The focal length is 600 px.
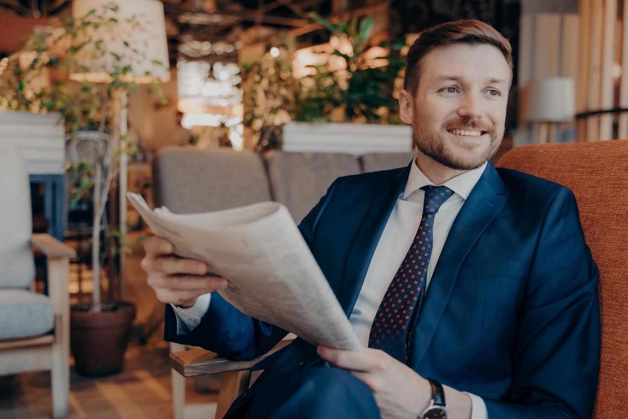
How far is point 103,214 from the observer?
146 inches

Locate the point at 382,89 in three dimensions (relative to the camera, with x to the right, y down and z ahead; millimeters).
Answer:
(383, -667, 3338)

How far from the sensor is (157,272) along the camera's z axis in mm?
1012

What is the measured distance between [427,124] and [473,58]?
173mm

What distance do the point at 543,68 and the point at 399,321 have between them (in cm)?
514

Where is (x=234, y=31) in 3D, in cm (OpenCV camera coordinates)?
(-158, -354, 1190)

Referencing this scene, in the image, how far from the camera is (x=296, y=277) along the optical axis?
0.77 m

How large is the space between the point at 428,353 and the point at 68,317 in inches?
77.7

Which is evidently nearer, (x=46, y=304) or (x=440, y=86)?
(x=440, y=86)

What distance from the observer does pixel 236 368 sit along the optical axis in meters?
1.30

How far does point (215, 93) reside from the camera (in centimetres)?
1355

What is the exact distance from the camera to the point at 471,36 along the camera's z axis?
4.29ft

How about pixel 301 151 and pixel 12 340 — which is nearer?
pixel 12 340

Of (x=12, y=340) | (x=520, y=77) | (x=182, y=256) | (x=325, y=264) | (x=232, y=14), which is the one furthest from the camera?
(x=232, y=14)

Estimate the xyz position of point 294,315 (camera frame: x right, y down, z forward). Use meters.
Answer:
(-0.03, 0.16, 0.89)

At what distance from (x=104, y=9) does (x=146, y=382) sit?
71.8 inches

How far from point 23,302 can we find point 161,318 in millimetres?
1089

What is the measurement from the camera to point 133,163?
691cm

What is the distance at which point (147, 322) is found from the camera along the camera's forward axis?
139 inches

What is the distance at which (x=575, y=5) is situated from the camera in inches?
224

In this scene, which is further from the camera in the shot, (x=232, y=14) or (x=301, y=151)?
(x=232, y=14)

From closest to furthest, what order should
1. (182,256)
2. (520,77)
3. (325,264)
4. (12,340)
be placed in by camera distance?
(182,256) → (325,264) → (12,340) → (520,77)

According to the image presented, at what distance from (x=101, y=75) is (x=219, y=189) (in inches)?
42.7
